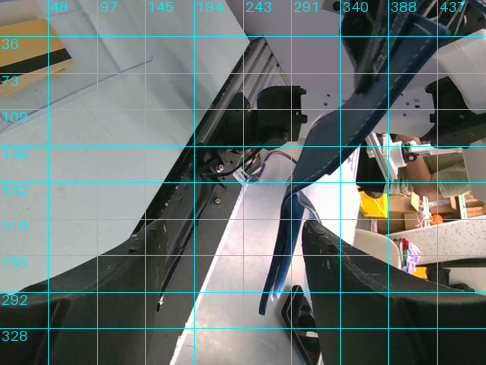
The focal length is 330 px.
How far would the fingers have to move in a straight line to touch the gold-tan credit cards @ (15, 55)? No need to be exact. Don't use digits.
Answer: Thirty-two centimetres.
